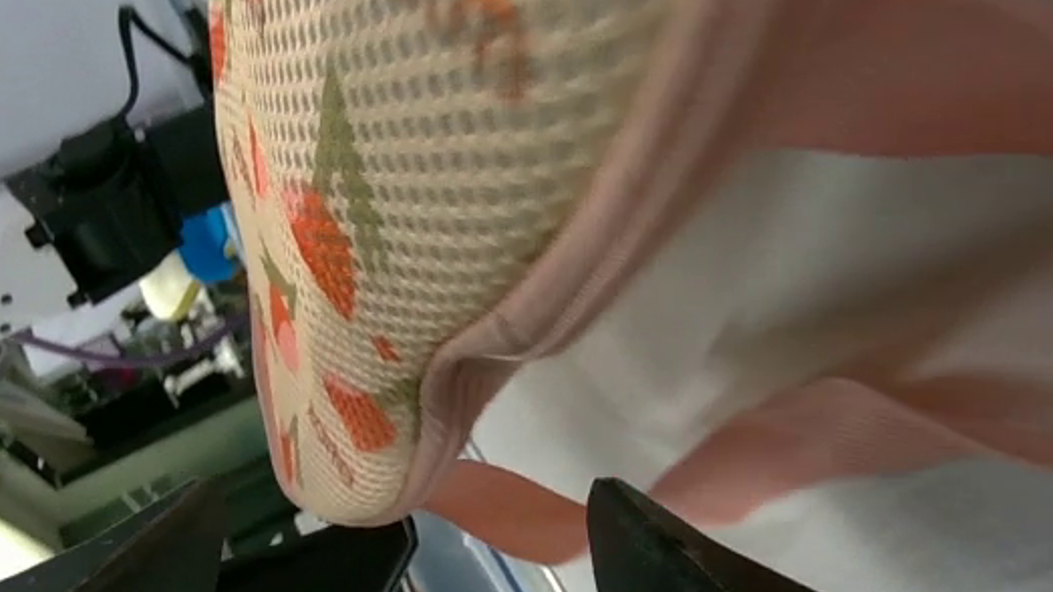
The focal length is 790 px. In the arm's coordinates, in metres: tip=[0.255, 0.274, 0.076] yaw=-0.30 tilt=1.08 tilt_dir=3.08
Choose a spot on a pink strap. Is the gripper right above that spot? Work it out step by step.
Pink strap: pixel (929, 65)
Where the gripper would land: (675, 350)
Error right in the picture ≈ 0.011 m
Error up in the picture ≈ 0.083 m
Picture right, in the arm's axes = (cos(yaw), sin(yaw)) = (cos(-0.30), sin(-0.30)) = (0.955, -0.296)
Picture up, in the arm's axes = (-sin(yaw), cos(yaw)) = (0.296, 0.955)
Move = error right × picture right + error up × picture up = 0.011 × (0.955, -0.296) + 0.083 × (0.296, 0.955) = (0.035, 0.076) m
New position = tip + move = (0.255, 0.274) + (0.035, 0.076) = (0.290, 0.350) m
Length of the move = √(0.035² + 0.076²) = 0.084 m
Lined up (within 0.02 m)? 0.084 ≥ 0.02, so no
